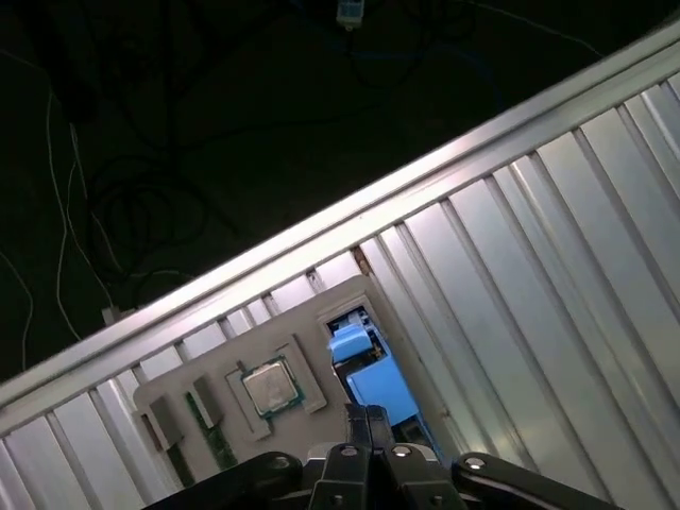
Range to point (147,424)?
Roughly 30.2 centimeters.
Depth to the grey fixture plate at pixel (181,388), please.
It's about 32.2 centimeters away.
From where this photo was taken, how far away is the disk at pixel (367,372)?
17.2 centimeters, roughly.
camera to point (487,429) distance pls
Maybe 32.6 centimeters.
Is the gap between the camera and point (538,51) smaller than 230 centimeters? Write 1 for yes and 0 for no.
1
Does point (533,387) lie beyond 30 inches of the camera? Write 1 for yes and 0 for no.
0
